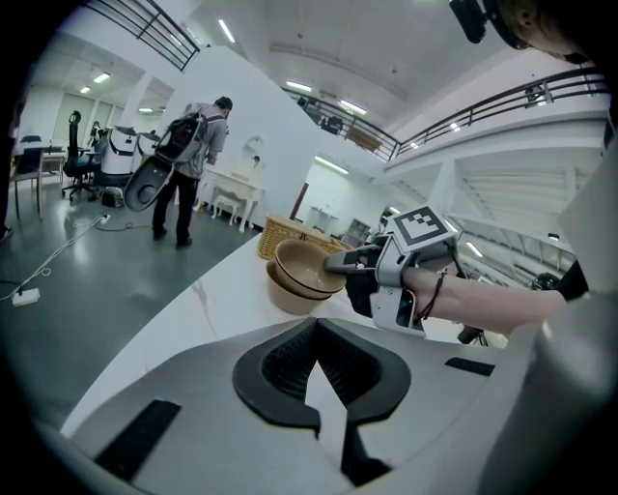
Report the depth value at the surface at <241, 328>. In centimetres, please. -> Somewhere near 15.5 centimetres.
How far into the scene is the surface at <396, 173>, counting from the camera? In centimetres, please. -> Maybe 307.8 centimetres.
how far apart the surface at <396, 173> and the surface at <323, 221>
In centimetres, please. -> It comes to 279.5 centimetres.
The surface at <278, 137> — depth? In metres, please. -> 2.204 metres, roughly.
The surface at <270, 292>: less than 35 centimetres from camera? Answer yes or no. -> yes
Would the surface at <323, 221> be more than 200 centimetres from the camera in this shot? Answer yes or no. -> yes
